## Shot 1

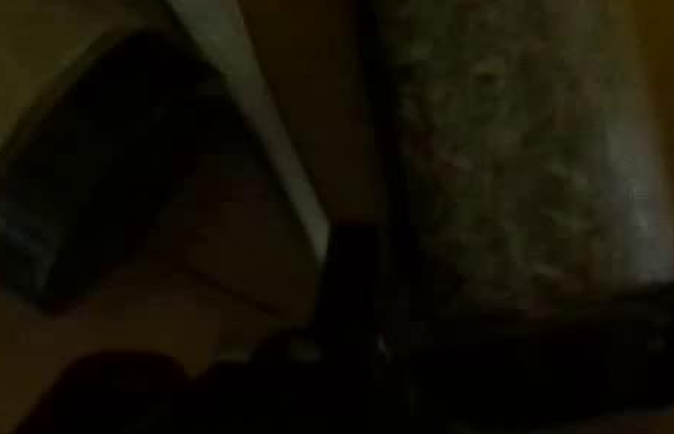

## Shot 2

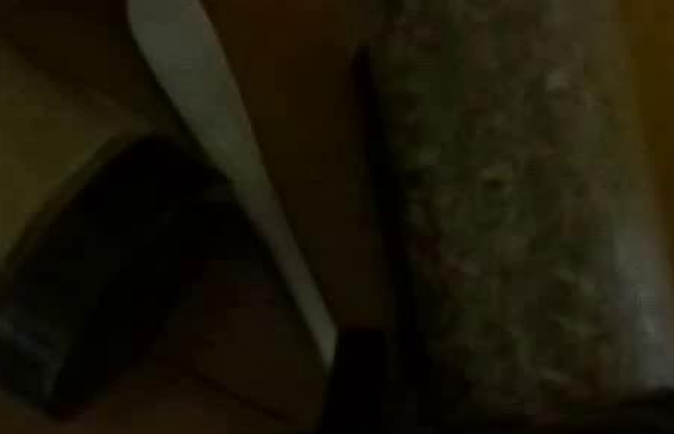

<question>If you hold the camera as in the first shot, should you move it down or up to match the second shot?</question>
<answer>up</answer>
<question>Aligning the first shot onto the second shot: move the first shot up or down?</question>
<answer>down</answer>
